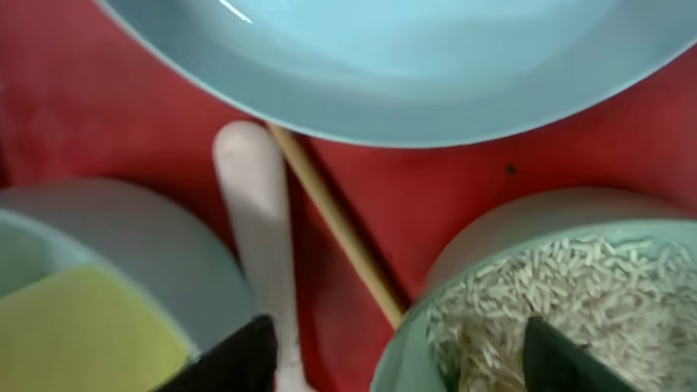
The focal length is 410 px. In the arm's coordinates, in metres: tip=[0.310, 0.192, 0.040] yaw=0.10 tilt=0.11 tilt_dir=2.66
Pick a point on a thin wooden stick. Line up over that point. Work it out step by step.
Thin wooden stick: at (336, 221)
Spot straight below the gripper: (412, 236)
Offset right in the image ≈ -0.024 m
Offset up in the image ≈ 0.007 m
Image right, in the arm's axes = (cos(yaw), sin(yaw)) = (cos(0.10), sin(0.10)) = (0.995, 0.100)
Image up, in the arm's axes = (-sin(yaw), cos(yaw)) = (-0.100, 0.995)
Move = offset right × image right + offset up × image up = -0.024 × (0.995, 0.100) + 0.007 × (-0.100, 0.995) = (-0.025, 0.005) m
Goal = tip + move = (0.310, 0.192) + (-0.025, 0.005) = (0.285, 0.197) m
Distance to move = √((-0.025)² + 0.005²) = 0.025 m
Lined up before moving (within 0.02 m)? 0.025 ≥ 0.02, so no
